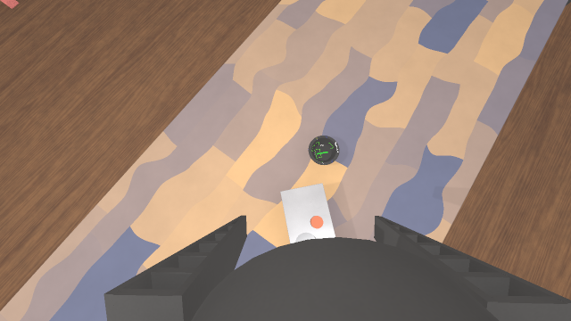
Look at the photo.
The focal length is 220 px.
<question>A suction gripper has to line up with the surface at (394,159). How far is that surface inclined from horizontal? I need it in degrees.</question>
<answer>0 degrees</answer>
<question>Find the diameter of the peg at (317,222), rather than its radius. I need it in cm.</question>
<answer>1.9 cm</answer>
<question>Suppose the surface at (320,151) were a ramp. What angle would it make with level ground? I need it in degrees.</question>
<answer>1 degree</answer>
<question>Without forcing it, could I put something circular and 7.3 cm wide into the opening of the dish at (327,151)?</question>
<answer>no</answer>
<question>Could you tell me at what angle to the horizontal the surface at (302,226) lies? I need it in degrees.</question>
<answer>0 degrees</answer>
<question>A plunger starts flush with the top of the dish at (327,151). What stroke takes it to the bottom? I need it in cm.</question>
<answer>1.6 cm</answer>
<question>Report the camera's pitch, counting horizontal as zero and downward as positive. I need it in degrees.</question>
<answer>75 degrees</answer>
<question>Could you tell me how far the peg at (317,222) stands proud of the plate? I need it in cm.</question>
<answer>1.3 cm</answer>
